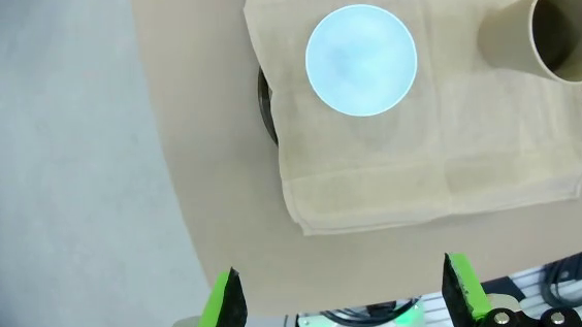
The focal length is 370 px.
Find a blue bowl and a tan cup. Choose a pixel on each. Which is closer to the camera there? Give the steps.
Blue bowl: pixel (360, 58), depth ≈ 38.9 cm
Tan cup: pixel (558, 33), depth ≈ 32.3 cm
Depths: 32.3 < 38.9
Answer: tan cup
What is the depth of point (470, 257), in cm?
47.4
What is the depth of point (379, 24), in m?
0.371
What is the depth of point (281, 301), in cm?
50.6
